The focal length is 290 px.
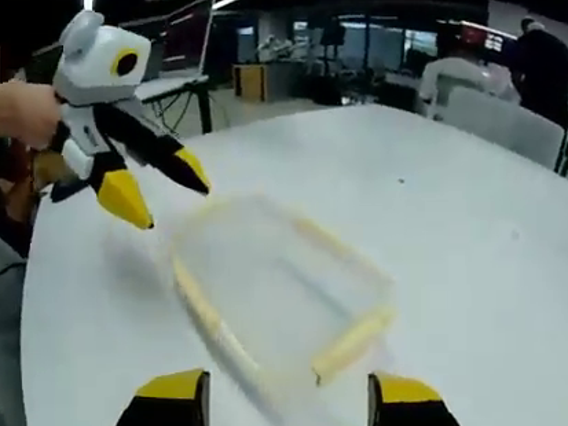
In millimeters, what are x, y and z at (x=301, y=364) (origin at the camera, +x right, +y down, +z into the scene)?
(14, 114, 197)

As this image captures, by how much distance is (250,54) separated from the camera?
5.042 metres

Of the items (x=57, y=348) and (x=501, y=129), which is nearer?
(x=57, y=348)

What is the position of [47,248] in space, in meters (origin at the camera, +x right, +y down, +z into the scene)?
(-0.365, 0.041, 0.337)

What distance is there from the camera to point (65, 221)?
0.399 m

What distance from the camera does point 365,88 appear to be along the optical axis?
460.9 cm

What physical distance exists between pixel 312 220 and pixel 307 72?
207.90 inches

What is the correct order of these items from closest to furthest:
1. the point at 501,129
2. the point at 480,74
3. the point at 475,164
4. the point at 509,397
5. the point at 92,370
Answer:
the point at 509,397, the point at 92,370, the point at 475,164, the point at 501,129, the point at 480,74

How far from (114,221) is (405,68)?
5037 mm

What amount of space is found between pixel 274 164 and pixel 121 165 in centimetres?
35.9

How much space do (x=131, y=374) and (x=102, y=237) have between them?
23.6cm

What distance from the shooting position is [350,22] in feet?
13.929

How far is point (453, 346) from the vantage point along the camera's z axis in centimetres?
19.7

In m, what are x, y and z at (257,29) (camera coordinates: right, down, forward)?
(-0.504, -3.632, 4.873)

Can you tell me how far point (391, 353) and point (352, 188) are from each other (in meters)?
0.282

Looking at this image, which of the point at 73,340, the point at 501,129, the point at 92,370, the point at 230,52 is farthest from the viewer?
the point at 230,52

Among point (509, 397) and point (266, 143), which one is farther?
point (266, 143)

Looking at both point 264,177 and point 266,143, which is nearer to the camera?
point 264,177

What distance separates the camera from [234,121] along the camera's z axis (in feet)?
12.641

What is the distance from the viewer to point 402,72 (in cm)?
420.1

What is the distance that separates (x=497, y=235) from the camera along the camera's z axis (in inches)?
13.01

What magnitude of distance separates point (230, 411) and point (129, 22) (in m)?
6.342

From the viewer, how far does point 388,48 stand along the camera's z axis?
416.9cm
